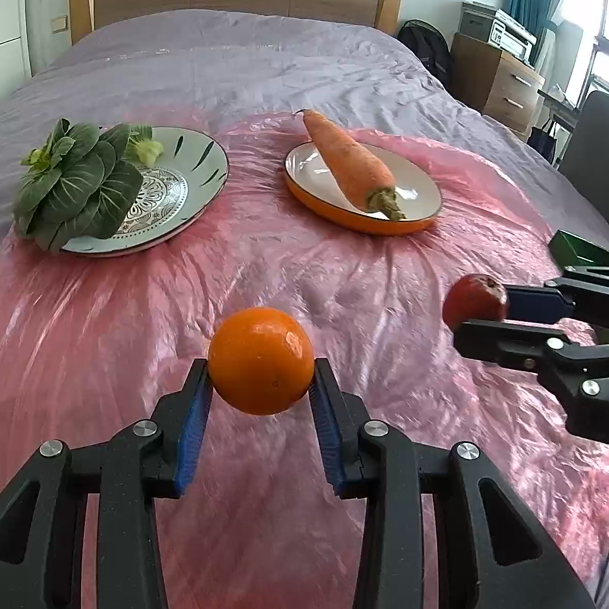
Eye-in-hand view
Of the shallow orange-rimmed white dish at column 309, row 179 and the big orange carrot at column 364, row 179, nearest the camera position is the big orange carrot.
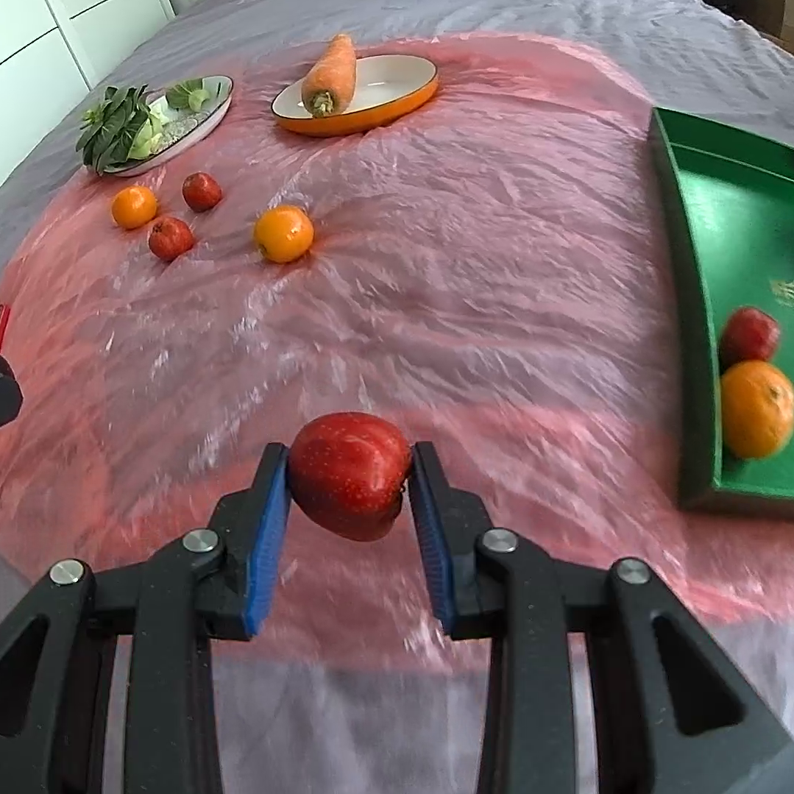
Of the red fruit at column 346, row 460 and the red apple at column 199, row 190, nearest the camera position is the red fruit.
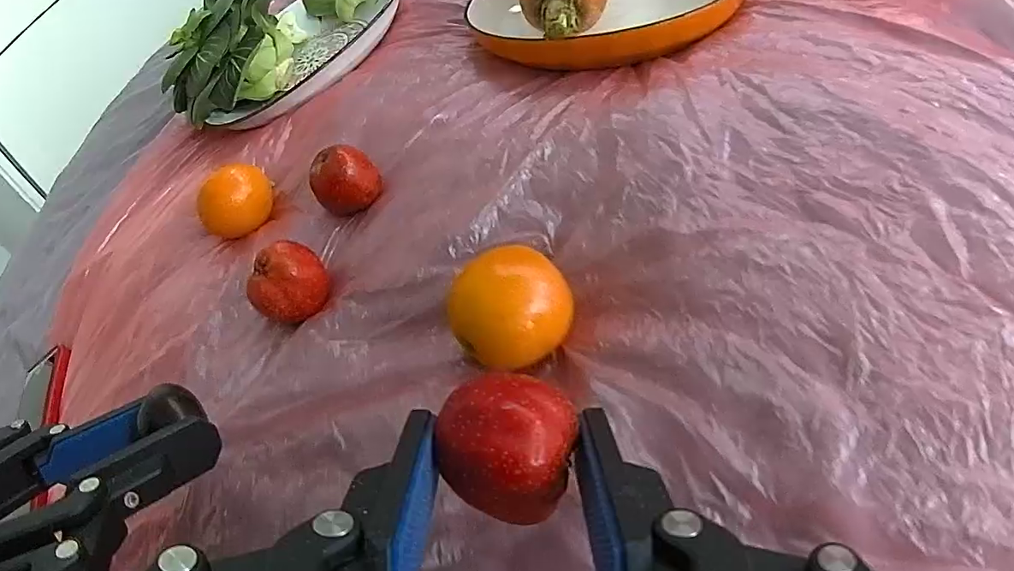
Of the red apple at column 346, row 182 and the red fruit at column 503, row 430, nearest the camera position is the red fruit.
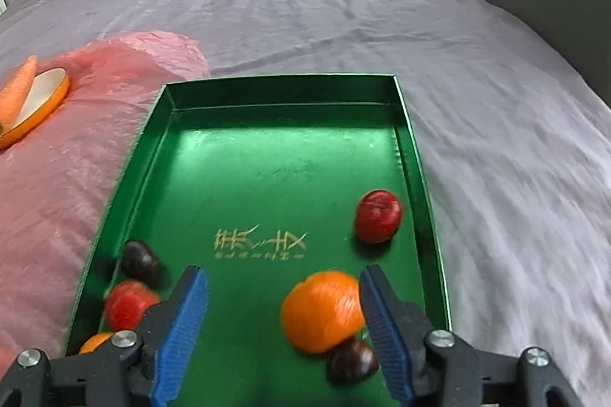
Of the dark fruit at column 352, row 361 and the red fruit at column 377, row 215, nearest the camera position is the dark fruit.
